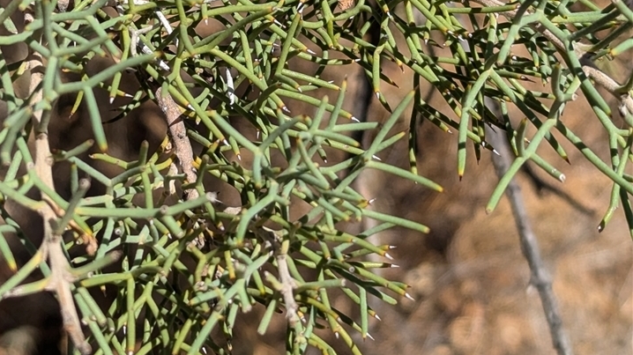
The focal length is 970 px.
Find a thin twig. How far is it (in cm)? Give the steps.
Location: (52, 209)
Opposite edges: (28, 13), (84, 354)
Size in pixels = √((84 − 28)² + (354 − 13)²) = 346 px
Actual size ≈ 8.0 cm
Distance from the camera = focal length × actual size / size in pixels = 970 × 8.0 / 346 = 22.4 cm
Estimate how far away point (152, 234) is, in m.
0.247
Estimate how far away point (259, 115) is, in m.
0.262
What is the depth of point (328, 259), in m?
0.245
